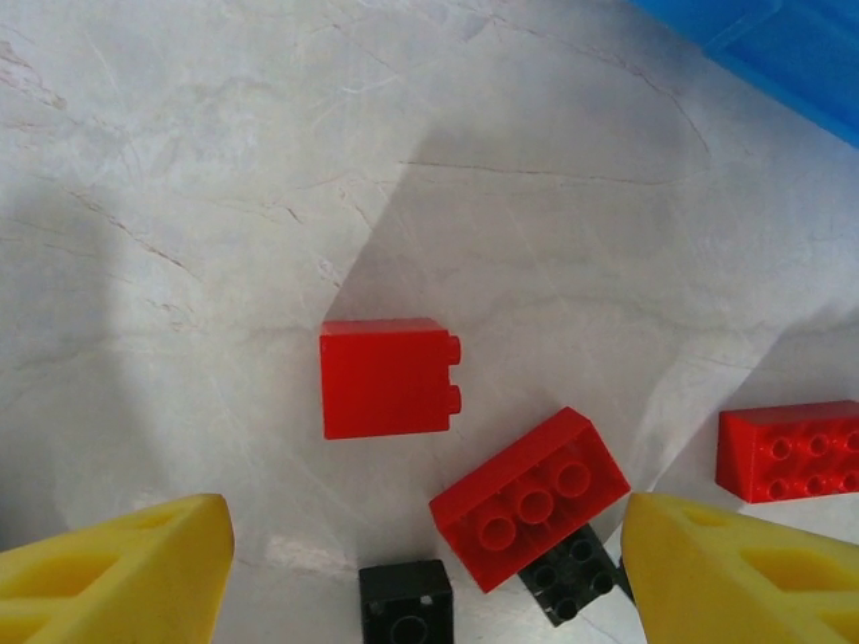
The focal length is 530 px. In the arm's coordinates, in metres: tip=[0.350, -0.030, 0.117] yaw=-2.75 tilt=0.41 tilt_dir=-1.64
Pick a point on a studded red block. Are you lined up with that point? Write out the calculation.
Studded red block: at (797, 450)
Where the gripper would land: (381, 422)
Error right in the picture ≈ 0.159 m
Error up in the picture ≈ -0.023 m
Picture right, in the arm's axes = (cos(yaw), sin(yaw)) = (cos(-2.75), sin(-2.75)) = (-0.924, -0.382)
Picture up, in the arm's axes = (-sin(yaw), cos(yaw)) = (0.382, -0.924)
Move = error right × picture right + error up × picture up = 0.159 × (-0.924, -0.382) + (-0.023) × (0.382, -0.924) = (-0.156, -0.039) m
Target = tip + move = (0.350, -0.030) + (-0.156, -0.039) = (0.194, -0.069) m
Length of the move = √((-0.156)² + (-0.039)²) = 0.161 m
Lined up (within 0.02 m)? 0.161 ≥ 0.02, so no
